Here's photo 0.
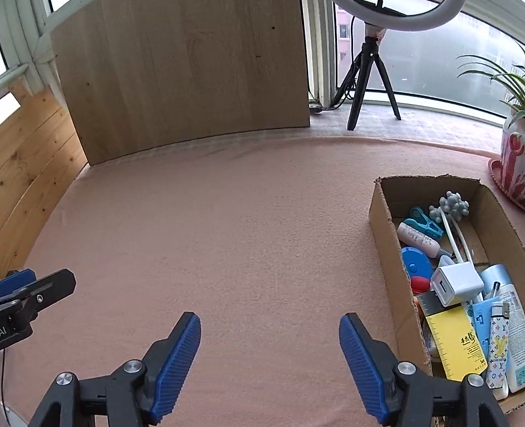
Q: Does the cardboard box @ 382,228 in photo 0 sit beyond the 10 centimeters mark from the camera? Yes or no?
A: yes
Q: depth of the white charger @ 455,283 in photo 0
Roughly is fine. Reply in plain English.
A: Measured from the camera, the white charger @ 455,283 in photo 0 is 17 centimeters away.
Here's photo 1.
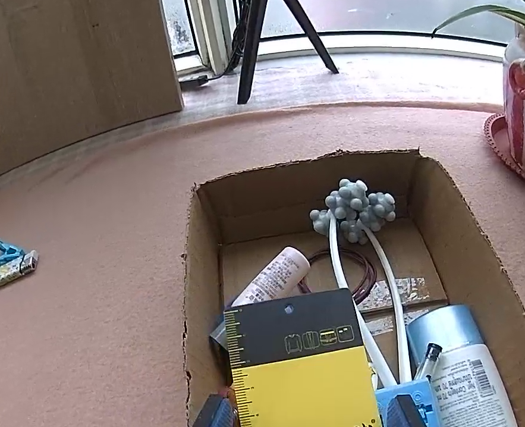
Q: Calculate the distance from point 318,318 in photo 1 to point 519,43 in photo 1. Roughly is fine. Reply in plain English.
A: Point 318,318 in photo 1 and point 519,43 in photo 1 are 32 centimeters apart.
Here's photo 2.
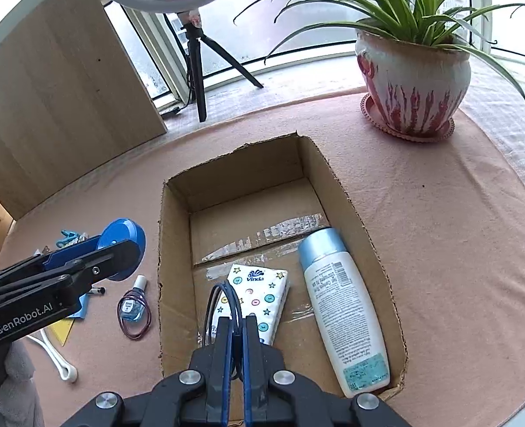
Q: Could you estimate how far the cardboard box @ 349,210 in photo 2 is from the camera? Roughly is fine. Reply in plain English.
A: The scene depth at the cardboard box @ 349,210 in photo 2 is 21 centimeters.
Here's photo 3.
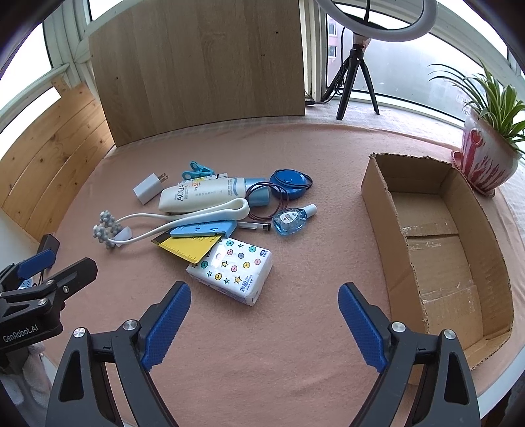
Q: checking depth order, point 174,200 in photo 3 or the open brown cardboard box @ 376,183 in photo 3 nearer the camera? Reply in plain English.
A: For point 174,200 in photo 3 versus the open brown cardboard box @ 376,183 in photo 3, closer to the camera is the open brown cardboard box @ 376,183 in photo 3.
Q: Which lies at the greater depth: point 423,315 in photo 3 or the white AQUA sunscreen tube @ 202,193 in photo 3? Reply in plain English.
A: From the camera's viewpoint, the farther of point 423,315 in photo 3 and the white AQUA sunscreen tube @ 202,193 in photo 3 is the white AQUA sunscreen tube @ 202,193 in photo 3.
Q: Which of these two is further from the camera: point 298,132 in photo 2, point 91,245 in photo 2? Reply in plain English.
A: Of point 298,132 in photo 2 and point 91,245 in photo 2, the one farther from the camera is point 298,132 in photo 2.
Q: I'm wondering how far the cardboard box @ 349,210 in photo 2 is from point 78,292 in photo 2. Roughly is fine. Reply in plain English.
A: The cardboard box @ 349,210 in photo 2 lies at a distance from point 78,292 in photo 2 of about 20 centimeters.
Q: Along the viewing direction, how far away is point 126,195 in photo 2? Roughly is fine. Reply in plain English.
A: The image puts point 126,195 in photo 2 at a depth of 40 centimeters.
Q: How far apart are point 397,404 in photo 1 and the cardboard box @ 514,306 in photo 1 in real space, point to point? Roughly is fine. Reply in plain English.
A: The Euclidean distance from point 397,404 in photo 1 to the cardboard box @ 514,306 in photo 1 measures 11 centimeters.
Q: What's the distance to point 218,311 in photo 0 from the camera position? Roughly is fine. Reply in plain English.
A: The scene depth at point 218,311 in photo 0 is 25 centimeters.
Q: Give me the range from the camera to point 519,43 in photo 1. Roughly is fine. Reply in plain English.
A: The camera is separated from point 519,43 in photo 1 by 25 centimeters.
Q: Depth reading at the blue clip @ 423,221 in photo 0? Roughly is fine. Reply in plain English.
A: The blue clip @ 423,221 in photo 0 appears at a camera distance of 26 centimeters.
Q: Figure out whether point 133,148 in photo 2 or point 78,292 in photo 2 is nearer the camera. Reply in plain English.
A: Of point 133,148 in photo 2 and point 78,292 in photo 2, the one nearer the lens is point 78,292 in photo 2.
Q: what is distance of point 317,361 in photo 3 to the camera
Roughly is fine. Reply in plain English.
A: The scene depth at point 317,361 in photo 3 is 15 centimeters.
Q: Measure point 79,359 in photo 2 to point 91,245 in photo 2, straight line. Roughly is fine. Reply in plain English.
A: Point 79,359 in photo 2 and point 91,245 in photo 2 are 19 centimeters apart.
